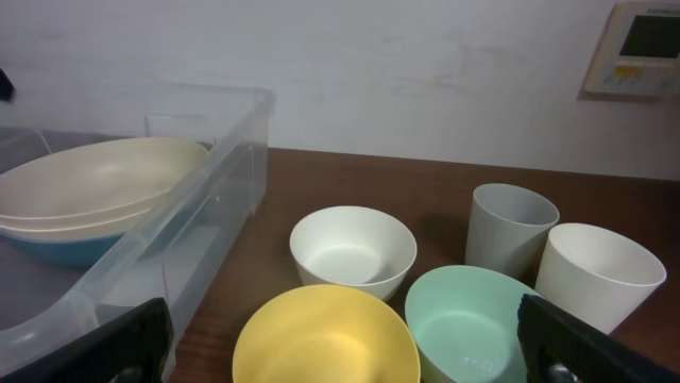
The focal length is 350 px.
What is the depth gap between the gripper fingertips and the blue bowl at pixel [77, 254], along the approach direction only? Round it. 0.17 meters.
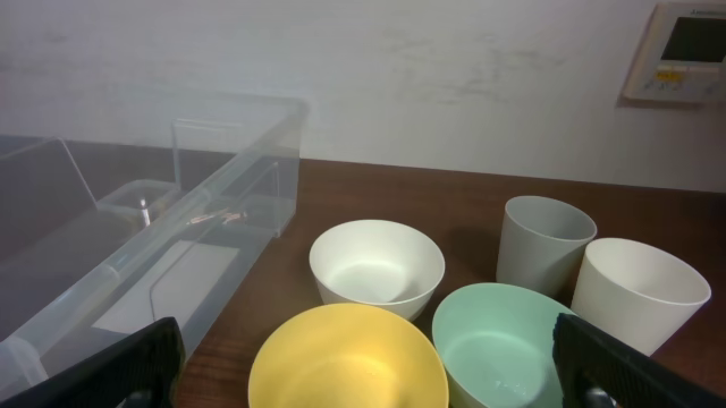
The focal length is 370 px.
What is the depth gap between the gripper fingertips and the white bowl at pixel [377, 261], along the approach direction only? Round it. 0.25 meters.
